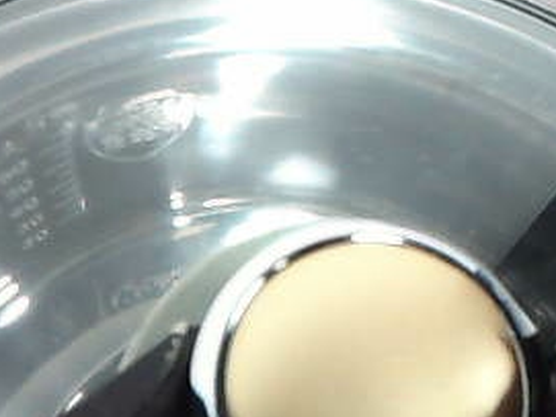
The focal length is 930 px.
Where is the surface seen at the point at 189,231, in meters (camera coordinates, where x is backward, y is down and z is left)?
(-0.230, 0.005, 0.021)

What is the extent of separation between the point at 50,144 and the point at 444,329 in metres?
0.13

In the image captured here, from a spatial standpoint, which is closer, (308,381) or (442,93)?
(308,381)

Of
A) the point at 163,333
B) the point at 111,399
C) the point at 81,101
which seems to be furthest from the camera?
the point at 81,101

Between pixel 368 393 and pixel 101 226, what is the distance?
0.425 feet

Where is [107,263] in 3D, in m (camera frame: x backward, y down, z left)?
(-0.226, 0.013, 0.040)

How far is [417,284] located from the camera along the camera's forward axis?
11.7 centimetres

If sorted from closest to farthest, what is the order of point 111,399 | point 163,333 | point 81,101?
point 111,399, point 163,333, point 81,101

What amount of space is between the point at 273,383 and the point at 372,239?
0.02 metres

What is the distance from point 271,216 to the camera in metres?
0.23

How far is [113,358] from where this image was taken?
8.61 inches

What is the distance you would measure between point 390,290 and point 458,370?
0.01m

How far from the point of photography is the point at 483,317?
0.377 ft

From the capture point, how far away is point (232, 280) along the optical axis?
120mm

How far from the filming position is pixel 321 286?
0.384ft

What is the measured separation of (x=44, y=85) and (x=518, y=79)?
0.11 metres

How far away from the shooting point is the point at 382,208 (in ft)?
0.76

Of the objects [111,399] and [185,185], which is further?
[185,185]

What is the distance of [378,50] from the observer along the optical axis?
0.22 m

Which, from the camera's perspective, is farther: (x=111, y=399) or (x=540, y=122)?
(x=540, y=122)

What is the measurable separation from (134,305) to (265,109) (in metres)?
0.06

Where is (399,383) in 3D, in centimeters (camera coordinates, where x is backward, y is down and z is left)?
(-11.0, 2.1, -1.4)

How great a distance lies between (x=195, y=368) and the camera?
0.388ft
